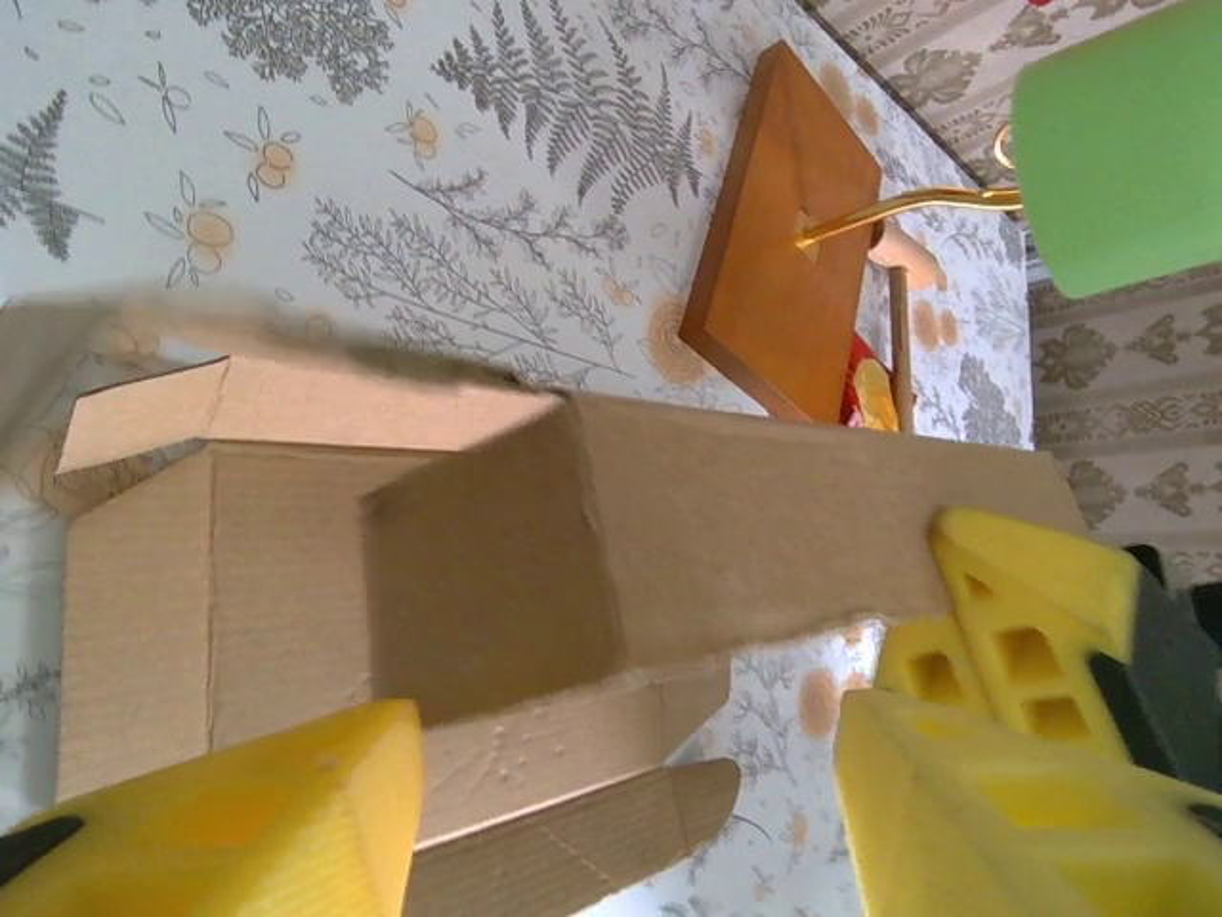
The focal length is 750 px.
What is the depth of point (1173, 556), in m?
0.633
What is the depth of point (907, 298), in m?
0.505
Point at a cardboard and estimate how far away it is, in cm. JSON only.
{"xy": [631, 533], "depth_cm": 9.0}
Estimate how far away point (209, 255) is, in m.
0.234
